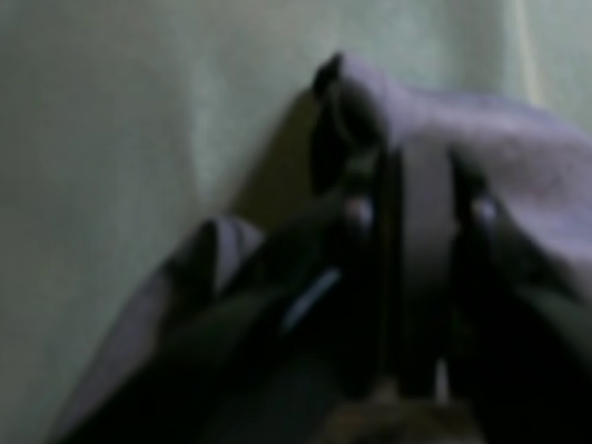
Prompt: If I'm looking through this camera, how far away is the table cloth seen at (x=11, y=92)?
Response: Approximately 6.7 inches.

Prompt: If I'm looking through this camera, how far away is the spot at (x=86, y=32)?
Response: Approximately 6.8 inches.

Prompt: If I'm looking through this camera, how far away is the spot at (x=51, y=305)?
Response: Approximately 6.5 inches.

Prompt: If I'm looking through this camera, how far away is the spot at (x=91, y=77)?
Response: Approximately 6.8 inches.

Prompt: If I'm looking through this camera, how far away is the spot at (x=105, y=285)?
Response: Approximately 6.5 inches.

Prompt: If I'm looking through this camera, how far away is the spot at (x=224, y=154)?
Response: Approximately 6.8 inches.

